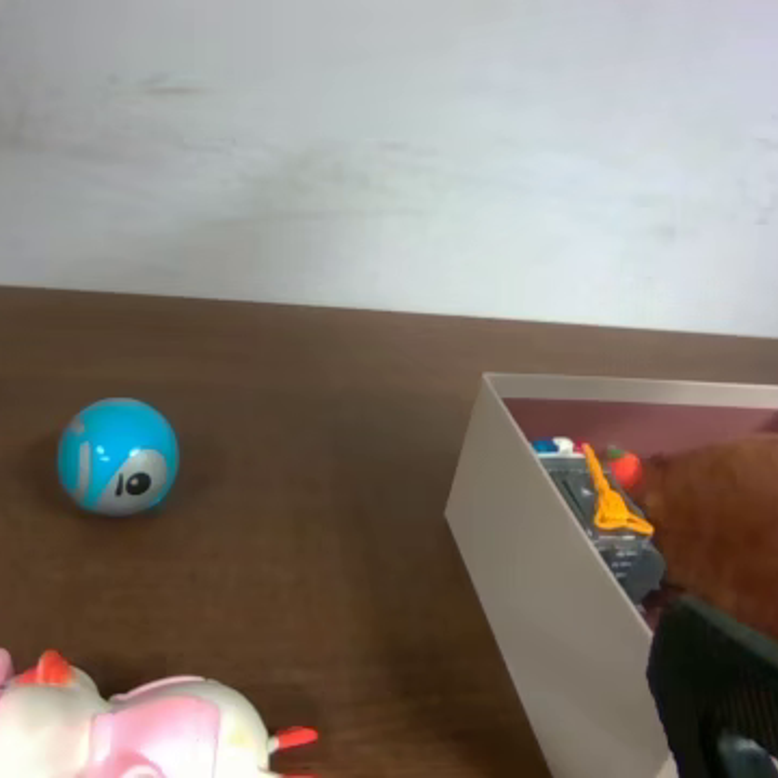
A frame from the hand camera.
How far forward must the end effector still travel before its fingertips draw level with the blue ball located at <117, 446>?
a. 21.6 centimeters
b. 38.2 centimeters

a.

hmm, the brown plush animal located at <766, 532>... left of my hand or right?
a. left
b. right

b.

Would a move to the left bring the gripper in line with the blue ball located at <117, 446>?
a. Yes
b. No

a.

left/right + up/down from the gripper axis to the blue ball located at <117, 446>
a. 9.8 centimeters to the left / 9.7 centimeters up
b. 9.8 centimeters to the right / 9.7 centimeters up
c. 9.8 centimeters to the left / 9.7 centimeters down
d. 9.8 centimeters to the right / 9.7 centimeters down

c.

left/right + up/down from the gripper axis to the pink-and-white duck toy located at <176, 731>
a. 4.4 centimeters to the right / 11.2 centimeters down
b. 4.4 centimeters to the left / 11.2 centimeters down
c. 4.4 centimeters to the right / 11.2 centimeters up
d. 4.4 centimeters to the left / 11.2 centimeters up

b.

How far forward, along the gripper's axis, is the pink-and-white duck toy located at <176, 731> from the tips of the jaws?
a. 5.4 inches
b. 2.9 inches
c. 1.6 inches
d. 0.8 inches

b.

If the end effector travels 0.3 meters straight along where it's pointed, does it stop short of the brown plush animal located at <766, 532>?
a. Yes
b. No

b.

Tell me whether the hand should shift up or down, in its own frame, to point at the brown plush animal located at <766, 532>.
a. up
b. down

b.

